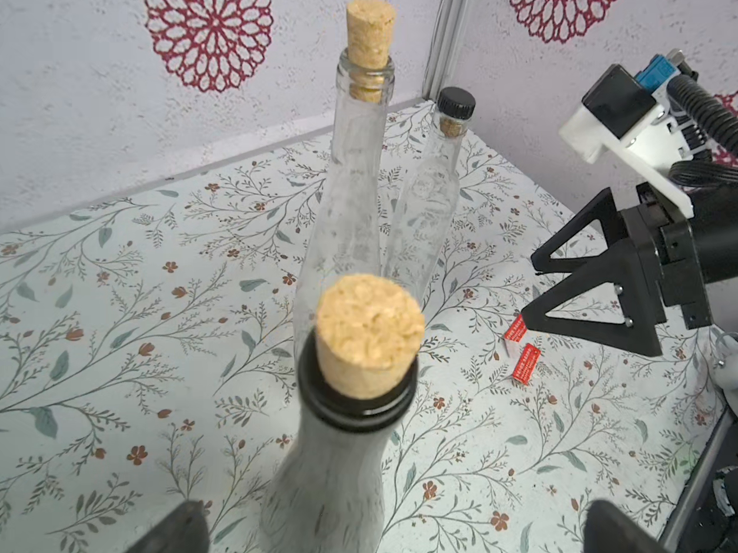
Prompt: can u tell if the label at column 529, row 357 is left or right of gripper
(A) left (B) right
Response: (B) right

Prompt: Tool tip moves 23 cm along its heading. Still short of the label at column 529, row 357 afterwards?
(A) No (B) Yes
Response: (B) Yes

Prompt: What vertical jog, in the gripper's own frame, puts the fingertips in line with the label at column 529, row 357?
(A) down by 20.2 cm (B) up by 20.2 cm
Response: (A) down by 20.2 cm

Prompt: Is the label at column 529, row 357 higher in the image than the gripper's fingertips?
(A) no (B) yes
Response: (B) yes

